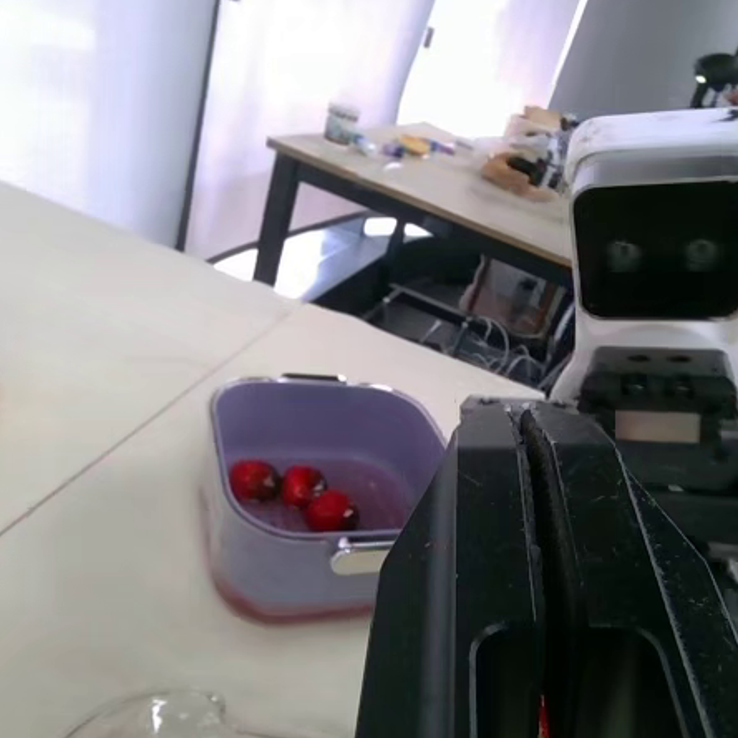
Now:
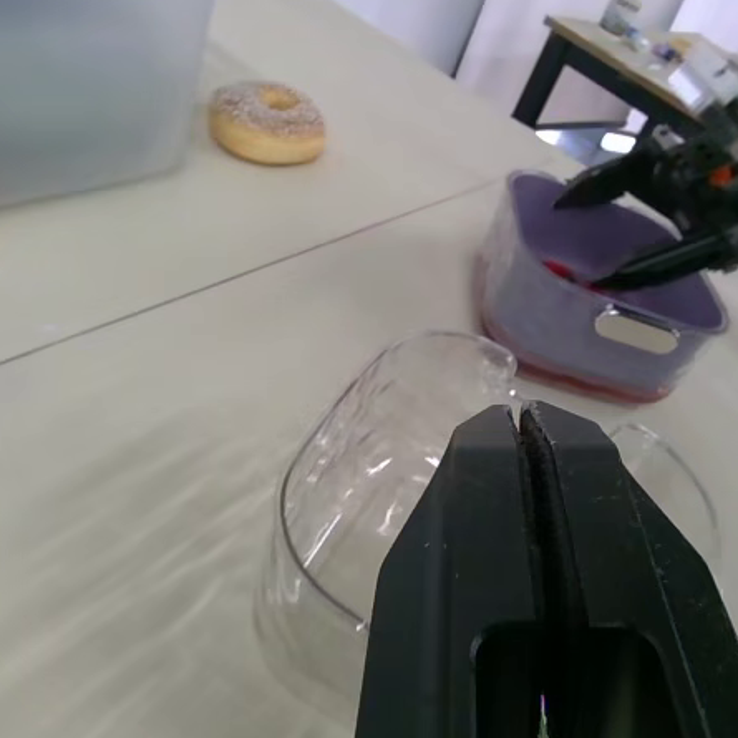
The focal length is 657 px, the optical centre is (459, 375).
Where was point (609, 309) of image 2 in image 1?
[343, 546]
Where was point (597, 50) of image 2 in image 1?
[328, 165]
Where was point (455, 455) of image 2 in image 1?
on the gripper
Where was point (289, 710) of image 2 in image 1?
out of view
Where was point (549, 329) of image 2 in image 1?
[285, 578]
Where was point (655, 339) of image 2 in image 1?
hidden
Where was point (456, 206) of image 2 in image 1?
[177, 414]
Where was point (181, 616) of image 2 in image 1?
out of view
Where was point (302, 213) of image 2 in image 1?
out of view
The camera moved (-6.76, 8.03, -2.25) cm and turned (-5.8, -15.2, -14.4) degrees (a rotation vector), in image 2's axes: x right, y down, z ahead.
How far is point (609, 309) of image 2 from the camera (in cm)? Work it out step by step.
Same point in image 1: (343, 546)
Lens distortion: small
With the camera's turn undone = (343, 546) rotated by (5.8, 15.2, 14.4) degrees = (488, 463)
Shift in y = 463 - 309 = 154 px
Pixels from centre = 463 - 375 = 88 px
Depth = (focal length * move down - pixels from centre * move ahead) / shift = (657 * 8.03 - 88 * (-2.25)) / 154 = (5275.71 - (-198)) / 154 = 5473.71 / 154 = 35.5 cm
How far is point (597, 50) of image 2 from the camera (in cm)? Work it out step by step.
Same point in image 1: (328, 165)
Lens distortion: small
With the camera's turn undone = (328, 165) rotated by (5.8, 15.2, 14.4) degrees = (567, 86)
Shift in y = 86 - 50 = 36 px
Pixels from centre = 86 - 375 = -289 px
Depth = (focal length * move down - pixels from centre * move ahead) / shift = (657 * 8.03 - (-289) * (-2.25)) / 36 = (5275.71 - 650.25) / 36 = 4625.46 / 36 = 128.5 cm
